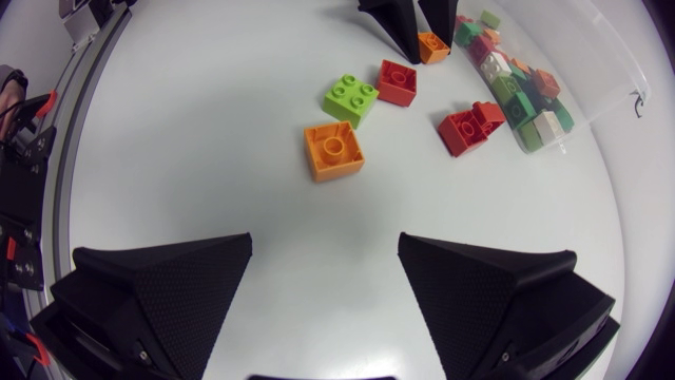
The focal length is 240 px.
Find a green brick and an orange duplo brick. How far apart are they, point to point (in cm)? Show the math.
Green brick: at (350, 98), depth ≈ 17.2 cm
Orange duplo brick: at (335, 159), depth ≈ 15.2 cm
Difference in the image plane ≈ 4.9 cm
Depth difference = 17.2 − 15.2 = 2.0 cm
Distance = √(difference in the image plane² + depth difference²) = √(4.9² + 2.0²) = 5.3 cm
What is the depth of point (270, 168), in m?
0.165
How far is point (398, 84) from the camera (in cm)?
18.4
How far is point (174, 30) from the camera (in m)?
0.218
